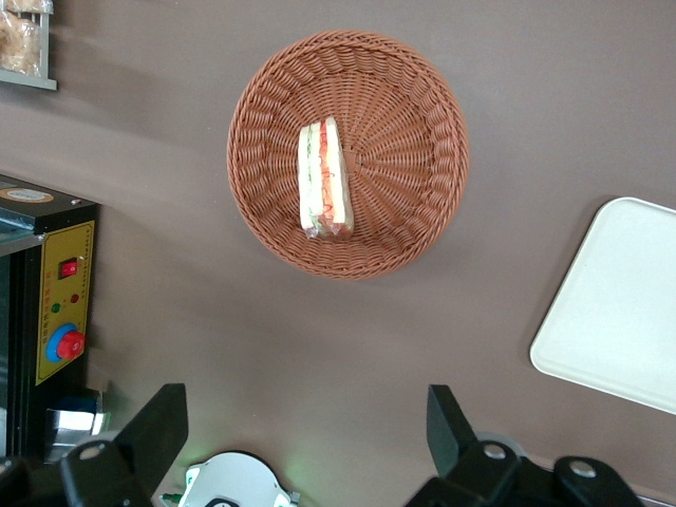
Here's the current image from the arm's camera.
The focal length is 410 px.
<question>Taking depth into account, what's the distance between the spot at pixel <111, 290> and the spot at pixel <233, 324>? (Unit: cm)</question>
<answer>Roughly 20.5 centimeters.</answer>
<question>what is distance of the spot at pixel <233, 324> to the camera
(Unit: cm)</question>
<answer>It's roughly 64.1 centimeters from the lens.</answer>
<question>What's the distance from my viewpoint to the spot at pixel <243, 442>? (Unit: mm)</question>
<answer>Estimated at 704 millimeters.</answer>
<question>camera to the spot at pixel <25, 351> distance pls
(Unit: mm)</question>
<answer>Its depth is about 543 millimeters.</answer>
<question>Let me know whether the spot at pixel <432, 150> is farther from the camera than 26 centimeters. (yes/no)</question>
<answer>yes</answer>
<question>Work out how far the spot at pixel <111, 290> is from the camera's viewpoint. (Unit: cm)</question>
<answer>The depth is 65.0 centimeters.</answer>
